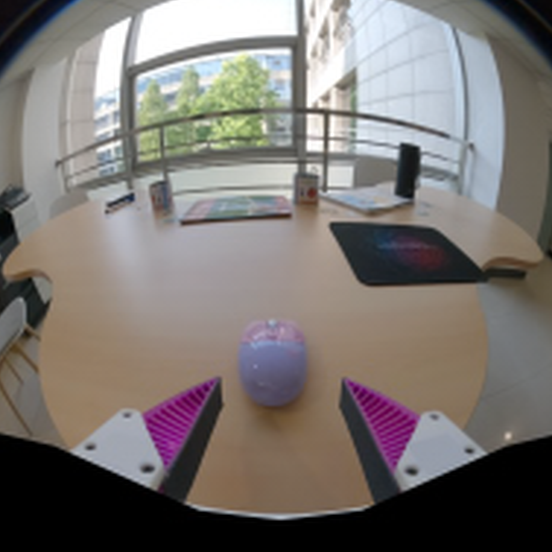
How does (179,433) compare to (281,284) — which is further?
(281,284)

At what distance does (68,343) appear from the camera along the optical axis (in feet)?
0.824

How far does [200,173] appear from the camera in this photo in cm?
191.9

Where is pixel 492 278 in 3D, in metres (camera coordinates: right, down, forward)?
(0.431, -0.001, 0.371)

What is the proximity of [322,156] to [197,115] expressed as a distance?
3.420 feet

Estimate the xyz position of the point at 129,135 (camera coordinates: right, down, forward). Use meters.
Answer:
(-1.283, -1.250, 1.707)

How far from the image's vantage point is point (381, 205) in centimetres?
66.7

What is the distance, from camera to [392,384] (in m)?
0.215

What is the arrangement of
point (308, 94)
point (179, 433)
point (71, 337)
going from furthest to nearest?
point (308, 94) > point (71, 337) > point (179, 433)

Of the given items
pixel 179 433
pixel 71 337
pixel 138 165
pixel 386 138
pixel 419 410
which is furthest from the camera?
pixel 138 165

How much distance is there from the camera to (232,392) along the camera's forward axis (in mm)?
215

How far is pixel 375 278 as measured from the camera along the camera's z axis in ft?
1.217

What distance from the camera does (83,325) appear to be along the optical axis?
283mm

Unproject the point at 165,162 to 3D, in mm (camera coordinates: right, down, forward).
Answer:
(-911, -945, 1810)

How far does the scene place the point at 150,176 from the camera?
6.389 feet

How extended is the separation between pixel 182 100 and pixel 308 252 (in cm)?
201.5

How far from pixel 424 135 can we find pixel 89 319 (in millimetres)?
2456

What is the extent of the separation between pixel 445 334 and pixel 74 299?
0.568m

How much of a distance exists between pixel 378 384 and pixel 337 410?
51 millimetres

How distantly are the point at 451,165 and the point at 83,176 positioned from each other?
3616 mm

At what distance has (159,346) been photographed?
0.262 metres

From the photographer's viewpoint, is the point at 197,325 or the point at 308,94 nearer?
the point at 197,325
